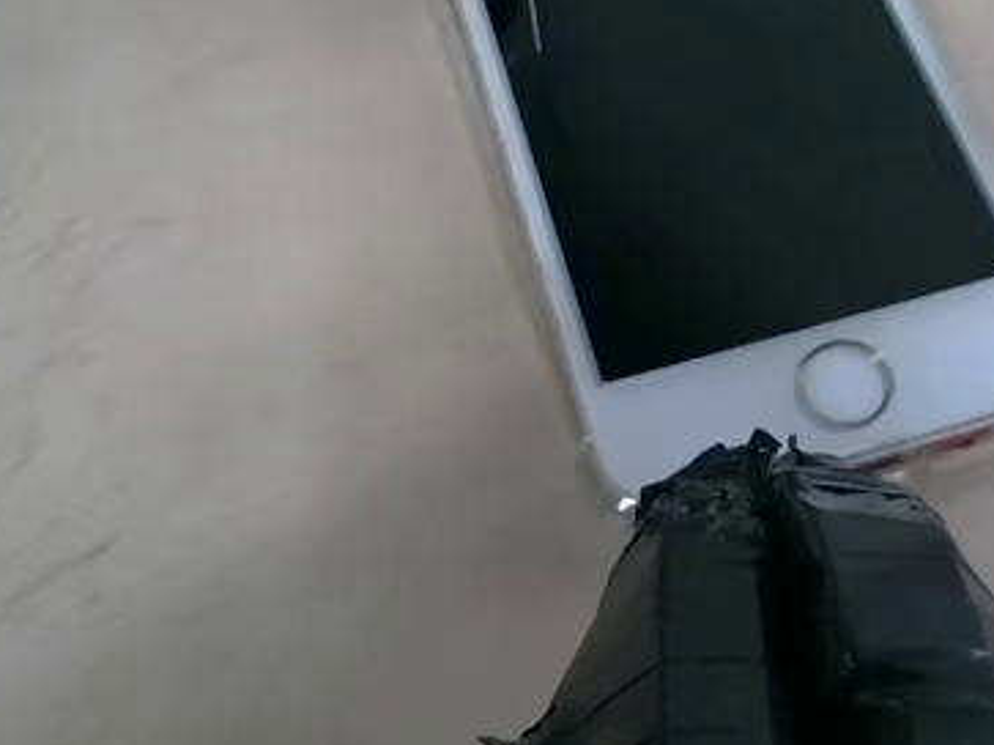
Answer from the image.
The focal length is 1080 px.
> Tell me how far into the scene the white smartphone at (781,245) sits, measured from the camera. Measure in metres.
It's roughly 0.126 m from the lens.
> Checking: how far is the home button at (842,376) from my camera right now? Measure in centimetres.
I'd say 12.2 cm.
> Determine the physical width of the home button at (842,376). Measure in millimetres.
I'd say 11 mm.
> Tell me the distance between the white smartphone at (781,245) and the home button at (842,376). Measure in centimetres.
1.7 cm or so.
